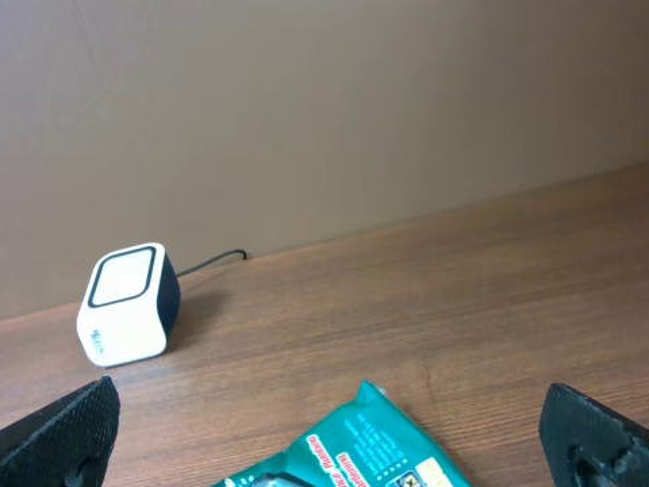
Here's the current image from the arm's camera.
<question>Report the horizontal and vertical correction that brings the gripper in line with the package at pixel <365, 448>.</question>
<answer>Right by 0.021 meters, then down by 0.156 meters</answer>
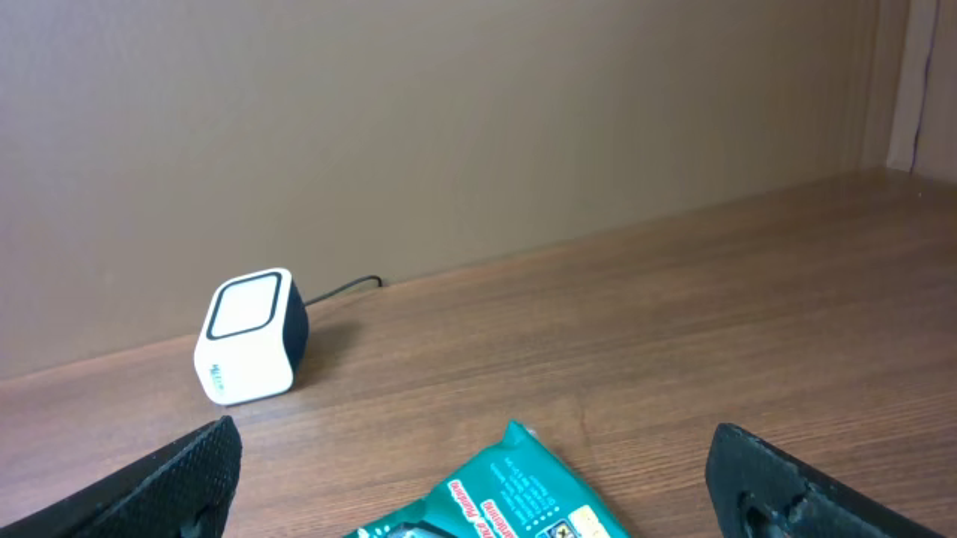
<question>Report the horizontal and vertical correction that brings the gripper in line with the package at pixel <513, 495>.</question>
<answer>Right by 0.021 meters, then down by 0.156 meters</answer>
